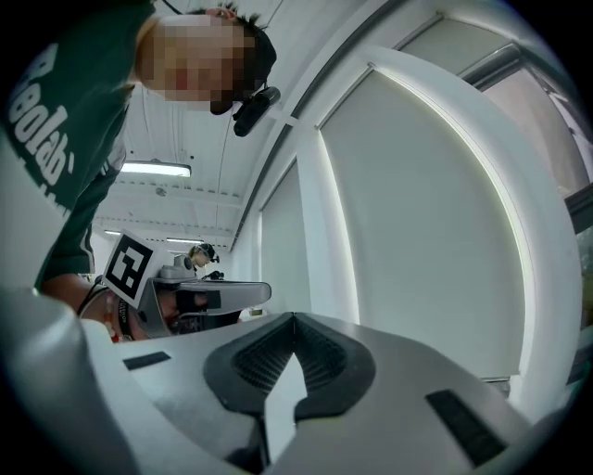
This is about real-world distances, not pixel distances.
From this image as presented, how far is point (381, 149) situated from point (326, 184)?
39.5cm

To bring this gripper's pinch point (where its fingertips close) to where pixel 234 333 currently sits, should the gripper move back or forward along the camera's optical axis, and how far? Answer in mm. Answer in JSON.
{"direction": "back", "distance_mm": 33}

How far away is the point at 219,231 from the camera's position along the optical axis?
3.70 meters

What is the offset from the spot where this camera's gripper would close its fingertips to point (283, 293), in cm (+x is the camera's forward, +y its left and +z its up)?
(133.3, 14.5, -51.0)

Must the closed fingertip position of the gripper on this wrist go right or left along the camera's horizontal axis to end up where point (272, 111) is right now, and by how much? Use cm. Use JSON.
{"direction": "left", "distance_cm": 22.2}

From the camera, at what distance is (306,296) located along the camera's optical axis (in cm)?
109.8

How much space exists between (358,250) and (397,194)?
34.9cm

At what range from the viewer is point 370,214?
0.68m

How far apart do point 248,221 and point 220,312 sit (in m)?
2.69

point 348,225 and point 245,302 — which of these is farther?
point 348,225

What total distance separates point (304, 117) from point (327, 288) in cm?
143.5

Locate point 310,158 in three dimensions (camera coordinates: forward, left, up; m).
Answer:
(0.941, -0.100, 0.611)

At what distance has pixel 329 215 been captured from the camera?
807mm

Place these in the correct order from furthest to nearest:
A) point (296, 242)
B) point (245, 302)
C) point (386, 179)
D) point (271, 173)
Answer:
point (271, 173) → point (296, 242) → point (386, 179) → point (245, 302)

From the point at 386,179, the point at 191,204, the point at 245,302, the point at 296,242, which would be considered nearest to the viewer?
the point at 245,302

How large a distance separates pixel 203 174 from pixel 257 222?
1175 millimetres

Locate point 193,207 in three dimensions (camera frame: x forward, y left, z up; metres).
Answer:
(2.547, 2.223, 0.719)

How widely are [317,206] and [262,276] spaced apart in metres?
1.57

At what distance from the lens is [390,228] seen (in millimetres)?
579

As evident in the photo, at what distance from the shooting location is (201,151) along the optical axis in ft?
4.77

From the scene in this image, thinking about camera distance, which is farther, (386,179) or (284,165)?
(284,165)

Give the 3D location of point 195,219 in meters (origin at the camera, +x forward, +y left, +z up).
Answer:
(3.020, 2.519, 0.537)

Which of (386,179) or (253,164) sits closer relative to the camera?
(386,179)

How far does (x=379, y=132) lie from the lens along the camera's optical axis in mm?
608

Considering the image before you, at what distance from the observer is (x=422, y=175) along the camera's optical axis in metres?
0.44

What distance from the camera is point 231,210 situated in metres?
2.88

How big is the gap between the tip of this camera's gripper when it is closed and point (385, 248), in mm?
646
